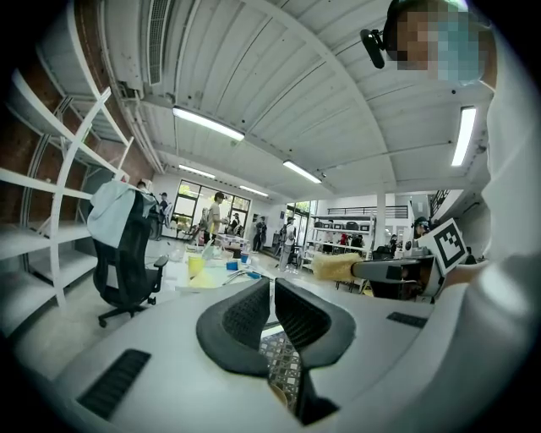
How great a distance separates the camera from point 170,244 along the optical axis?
11.133 feet

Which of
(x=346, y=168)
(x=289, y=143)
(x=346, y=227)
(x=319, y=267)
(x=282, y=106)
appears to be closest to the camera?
(x=319, y=267)

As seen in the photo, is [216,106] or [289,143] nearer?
[216,106]

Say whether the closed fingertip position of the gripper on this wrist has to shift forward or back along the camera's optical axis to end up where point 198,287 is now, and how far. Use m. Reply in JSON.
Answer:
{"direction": "forward", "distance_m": 0.377}

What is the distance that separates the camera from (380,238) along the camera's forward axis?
8.890 ft

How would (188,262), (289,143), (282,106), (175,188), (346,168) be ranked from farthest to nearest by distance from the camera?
(175,188) > (346,168) > (289,143) > (282,106) > (188,262)

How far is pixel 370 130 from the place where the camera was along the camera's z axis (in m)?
1.547

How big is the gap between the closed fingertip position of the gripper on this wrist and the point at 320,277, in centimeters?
10.9

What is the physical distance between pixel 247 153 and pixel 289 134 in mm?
1280

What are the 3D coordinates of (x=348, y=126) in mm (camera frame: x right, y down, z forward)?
(1269, -1473, 1644)

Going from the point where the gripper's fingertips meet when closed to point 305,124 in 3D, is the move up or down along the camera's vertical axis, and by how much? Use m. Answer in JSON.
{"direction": "up", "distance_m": 1.624}

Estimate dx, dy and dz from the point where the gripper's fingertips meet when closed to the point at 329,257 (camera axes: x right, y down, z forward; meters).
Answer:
(0.084, 0.013, 0.078)

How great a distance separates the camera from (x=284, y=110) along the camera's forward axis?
1661 millimetres

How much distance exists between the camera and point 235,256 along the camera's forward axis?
110.3 centimetres

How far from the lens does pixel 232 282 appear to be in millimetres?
640

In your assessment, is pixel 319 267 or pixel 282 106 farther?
pixel 282 106

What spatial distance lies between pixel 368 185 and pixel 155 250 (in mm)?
6194

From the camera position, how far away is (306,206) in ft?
17.918

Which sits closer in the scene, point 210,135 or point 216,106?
point 216,106

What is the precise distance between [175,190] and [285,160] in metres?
4.329

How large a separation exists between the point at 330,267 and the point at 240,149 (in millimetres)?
3331

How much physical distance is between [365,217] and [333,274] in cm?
360.4

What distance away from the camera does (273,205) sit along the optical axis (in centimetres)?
537.9

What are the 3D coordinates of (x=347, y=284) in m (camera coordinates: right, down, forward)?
(1.928, 1.744, 2.740)

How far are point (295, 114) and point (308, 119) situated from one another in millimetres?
226

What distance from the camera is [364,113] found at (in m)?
1.155

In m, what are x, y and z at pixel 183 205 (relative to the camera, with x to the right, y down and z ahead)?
(-3.444, -0.406, 4.456)
